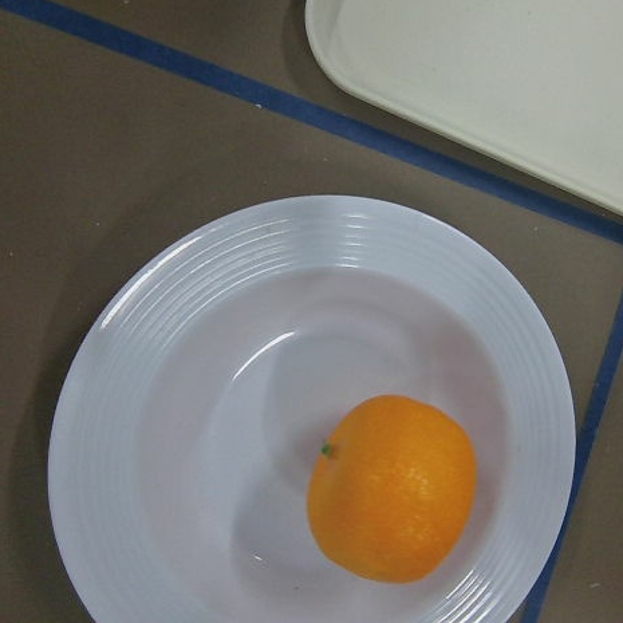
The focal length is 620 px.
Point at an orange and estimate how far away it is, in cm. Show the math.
Location: (394, 474)
Edge pixels: (359, 575), (424, 403)
Apparent size = sqrt((424 - 359)**2 + (575 - 403)**2) = 184 px
Actual size ~ 7.2 cm
Depth = focal length * actual size / apparent size = 620 * 7.2 / 184 = 24.3 cm
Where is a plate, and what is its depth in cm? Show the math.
Location: (302, 307)
Edge pixels: (56, 409), (571, 409)
Apparent size = 571 - 56 = 515 px
Actual size ~ 22.3 cm
Depth = focal length * actual size / apparent size = 620 * 22.3 / 515 = 26.8 cm
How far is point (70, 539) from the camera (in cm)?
24.7
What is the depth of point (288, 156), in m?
0.284
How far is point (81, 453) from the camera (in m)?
0.247
